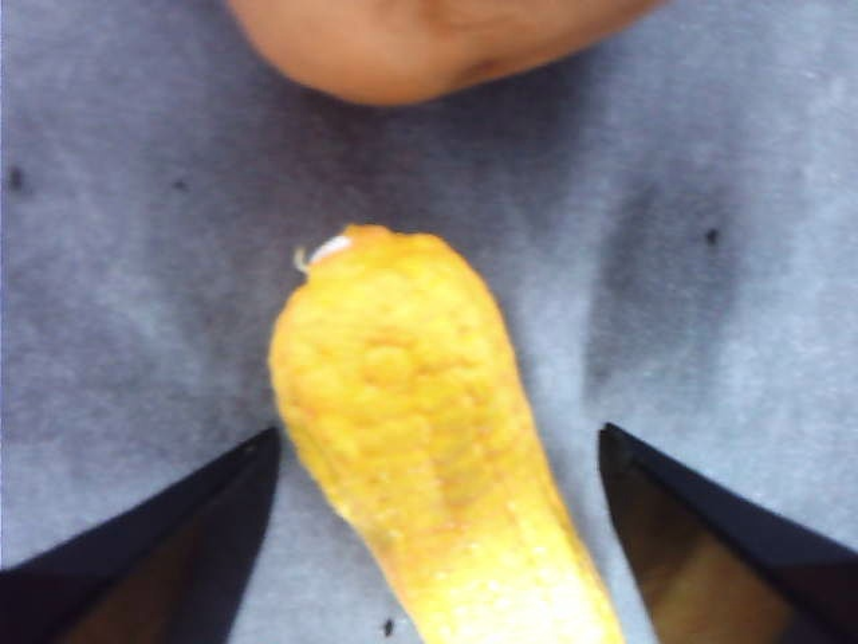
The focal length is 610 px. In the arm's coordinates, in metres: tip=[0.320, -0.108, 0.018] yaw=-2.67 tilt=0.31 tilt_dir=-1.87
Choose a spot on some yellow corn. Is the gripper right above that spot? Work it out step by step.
Yellow corn: at (417, 458)
Spot straight below the gripper: (438, 446)
Offset right in the picture ≈ -0.011 m
Offset up in the picture ≈ 0.010 m
Picture right, in the arm's axes = (cos(yaw), sin(yaw)) = (cos(-2.67), sin(-2.67)) = (-0.891, -0.454)
Picture up, in the arm's axes = (-sin(yaw), cos(yaw)) = (0.454, -0.891)
Move = offset right × picture right + offset up × picture up = -0.011 × (-0.891, -0.454) + 0.010 × (0.454, -0.891) = (0.014, -0.004) m
New position = tip + move = (0.320, -0.108) + (0.014, -0.004) = (0.334, -0.112) m
Length of the move = √(0.014² + (-0.004)²) = 0.015 m
Lined up (within 0.02 m)? 0.015 < 0.02, so yes
